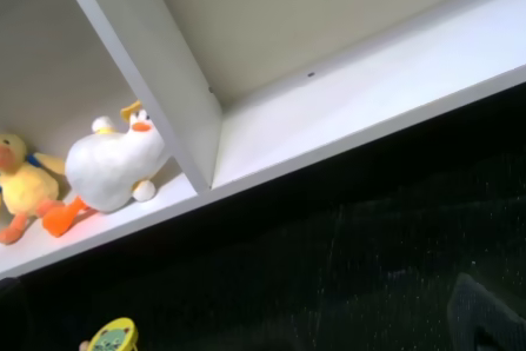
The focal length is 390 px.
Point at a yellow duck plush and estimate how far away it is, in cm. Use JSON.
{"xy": [22, 184], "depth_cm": 47.3}
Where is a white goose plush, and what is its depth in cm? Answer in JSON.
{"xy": [114, 160], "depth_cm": 35.2}
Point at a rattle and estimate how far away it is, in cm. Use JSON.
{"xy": [112, 344], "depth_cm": 35.2}
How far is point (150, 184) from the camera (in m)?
0.368
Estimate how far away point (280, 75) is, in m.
0.476
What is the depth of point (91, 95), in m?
0.472
